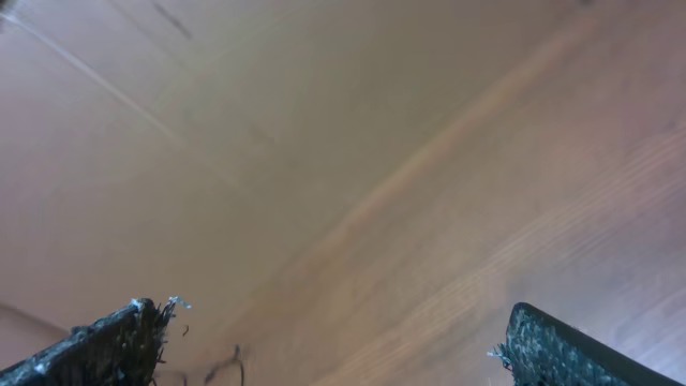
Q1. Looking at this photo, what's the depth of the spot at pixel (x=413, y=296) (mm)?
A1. 562

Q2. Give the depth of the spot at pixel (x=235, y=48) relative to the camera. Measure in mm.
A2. 684

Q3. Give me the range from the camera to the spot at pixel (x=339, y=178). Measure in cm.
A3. 83.4

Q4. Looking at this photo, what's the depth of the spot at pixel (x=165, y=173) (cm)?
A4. 78.7

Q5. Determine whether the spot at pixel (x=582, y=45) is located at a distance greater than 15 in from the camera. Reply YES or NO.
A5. YES.

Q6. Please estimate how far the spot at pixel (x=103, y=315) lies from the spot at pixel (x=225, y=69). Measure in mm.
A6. 779

